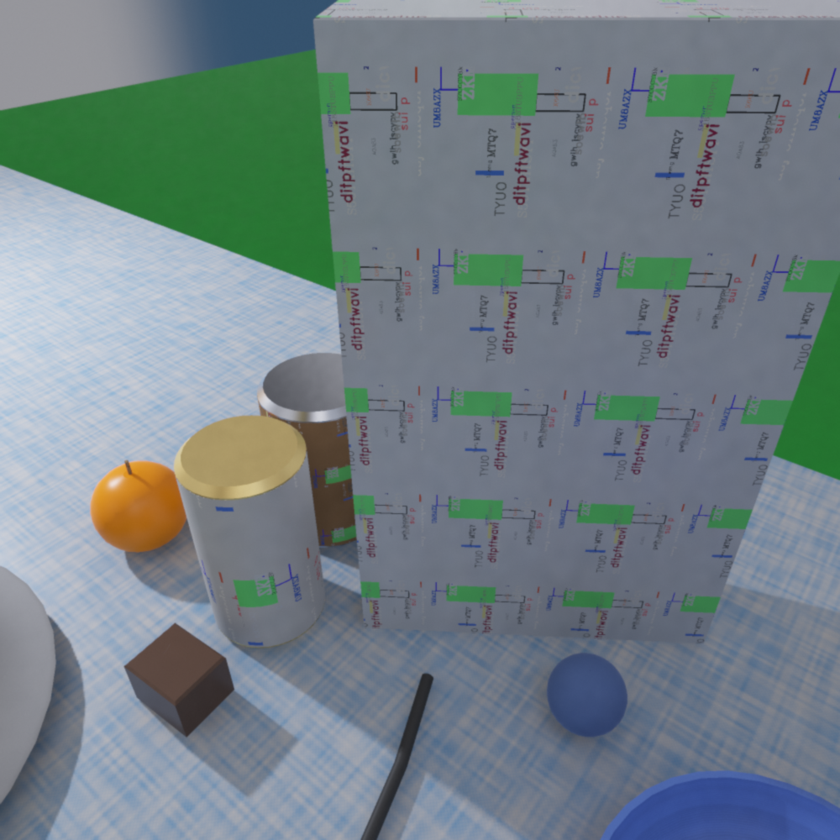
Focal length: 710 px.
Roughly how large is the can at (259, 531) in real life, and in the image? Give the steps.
Actual span ≈ 13.2 cm
Edges: (228, 417), (289, 641)
Span in the image = √((289 - 228)² + (641 - 417)²) = 232 px
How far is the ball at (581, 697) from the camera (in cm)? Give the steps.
Actual span ≈ 3.8 cm
Edges: (552, 712), (622, 677)
Span in the image = √((622 - 552)² + (712 - 677)²) = 78 px
Distance from the camera = focal length · actual span / span in the image = 710 · 3.8 / 78 = 34.6 cm
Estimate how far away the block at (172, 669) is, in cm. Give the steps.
Actual span ≈ 4.8 cm
Edges: (148, 645), (214, 710)
Span in the image = √((214 - 148)² + (710 - 645)²) = 93 px
Distance from the camera = focal length · actual span / span in the image = 710 · 4.8 / 93 = 36.6 cm
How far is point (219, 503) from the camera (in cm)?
33.8
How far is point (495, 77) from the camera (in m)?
0.240
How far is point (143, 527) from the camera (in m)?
0.439
